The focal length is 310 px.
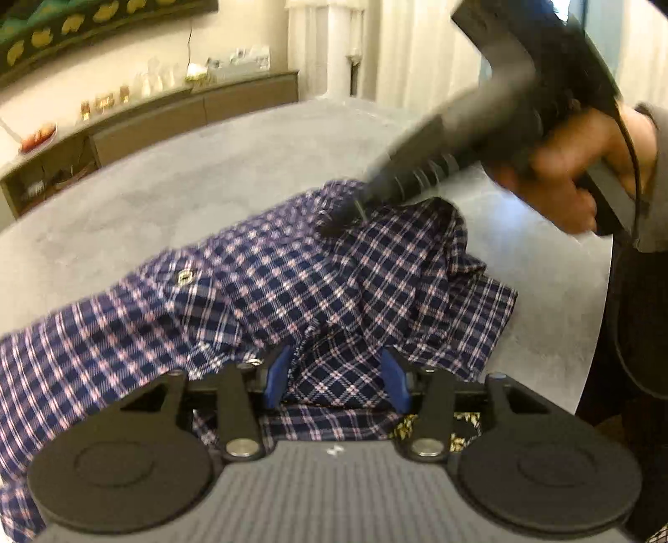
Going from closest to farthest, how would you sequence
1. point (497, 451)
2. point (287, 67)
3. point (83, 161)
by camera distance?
point (497, 451) → point (83, 161) → point (287, 67)

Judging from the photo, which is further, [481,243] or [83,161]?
[83,161]

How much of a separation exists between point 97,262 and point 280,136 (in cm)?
31.4

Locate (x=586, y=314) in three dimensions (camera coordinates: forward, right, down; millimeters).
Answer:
(215, 223, 25)

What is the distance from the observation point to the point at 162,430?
0.060 meters

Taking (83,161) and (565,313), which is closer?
(565,313)

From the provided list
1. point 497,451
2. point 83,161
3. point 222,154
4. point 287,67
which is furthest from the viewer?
point 287,67

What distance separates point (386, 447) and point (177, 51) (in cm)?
184.6

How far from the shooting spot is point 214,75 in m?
1.289

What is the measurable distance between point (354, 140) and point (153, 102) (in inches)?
45.76

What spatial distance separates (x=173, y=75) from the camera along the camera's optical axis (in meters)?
1.139

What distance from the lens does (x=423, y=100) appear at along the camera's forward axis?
147.9 centimetres

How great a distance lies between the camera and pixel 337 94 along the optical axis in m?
1.582

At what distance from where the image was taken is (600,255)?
27.4cm

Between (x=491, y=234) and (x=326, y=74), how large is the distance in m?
1.630

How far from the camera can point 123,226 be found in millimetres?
269

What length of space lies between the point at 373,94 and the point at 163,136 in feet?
4.054

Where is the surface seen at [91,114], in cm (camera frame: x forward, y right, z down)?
(99.3, -117.2, -82.6)

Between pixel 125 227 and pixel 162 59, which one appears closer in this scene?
pixel 125 227

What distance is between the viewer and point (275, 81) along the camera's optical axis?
134.5 cm

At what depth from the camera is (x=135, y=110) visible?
3.217ft

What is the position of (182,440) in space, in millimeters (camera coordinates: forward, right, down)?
(58, -34, 34)

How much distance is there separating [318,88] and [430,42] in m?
0.683
